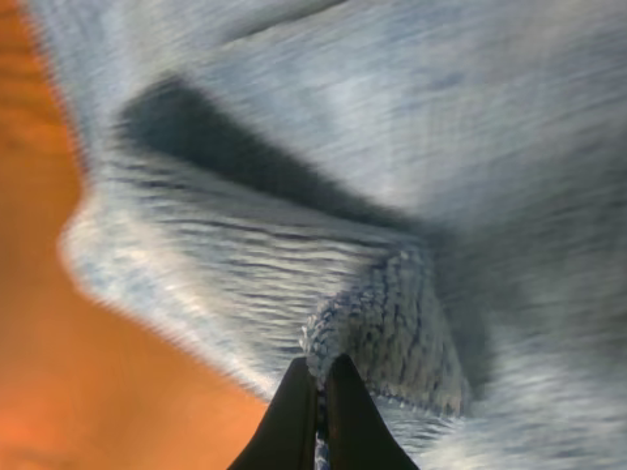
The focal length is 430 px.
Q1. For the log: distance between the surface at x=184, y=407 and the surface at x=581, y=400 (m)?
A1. ~0.152 m

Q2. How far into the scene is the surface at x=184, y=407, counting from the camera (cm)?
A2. ~18.5 cm

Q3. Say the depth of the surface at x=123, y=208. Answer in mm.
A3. ~163 mm

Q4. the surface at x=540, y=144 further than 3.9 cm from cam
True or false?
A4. True

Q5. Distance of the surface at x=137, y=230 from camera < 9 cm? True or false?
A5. False

